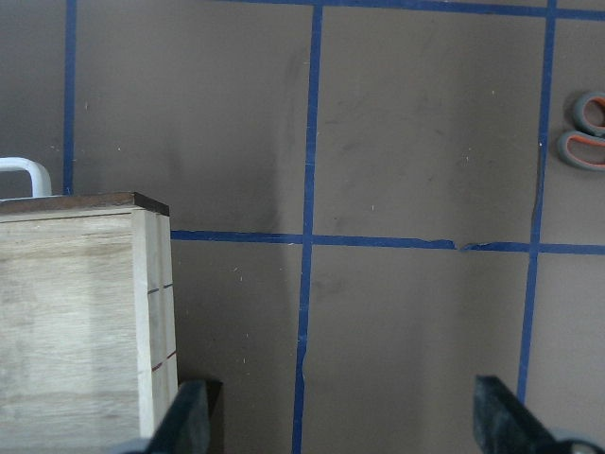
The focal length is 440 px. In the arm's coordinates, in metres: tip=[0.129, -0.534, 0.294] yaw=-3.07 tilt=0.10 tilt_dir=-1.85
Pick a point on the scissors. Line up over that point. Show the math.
Scissors: at (591, 132)
Going straight down, the gripper lands at: (309, 280)
Offset right in the picture ≈ 0.292 m
Offset up in the picture ≈ 0.145 m
Picture right, in the arm's axes = (cos(yaw), sin(yaw)) = (cos(-3.07), sin(-3.07)) = (-0.997, -0.072)
Picture up, in the arm's axes = (-sin(yaw), cos(yaw)) = (0.072, -0.997)
Move = offset right * picture right + offset up * picture up = 0.292 * (-0.997, -0.072) + 0.145 * (0.072, -0.997) = (-0.281, -0.166) m
Target = tip + move = (0.129, -0.534) + (-0.281, -0.166) = (-0.152, -0.700) m
Length of the move = sqrt((-0.281)^2 + (-0.166)^2) = 0.326 m
Lined up before the move (within 0.02 m)? 0.326 >= 0.02, so no
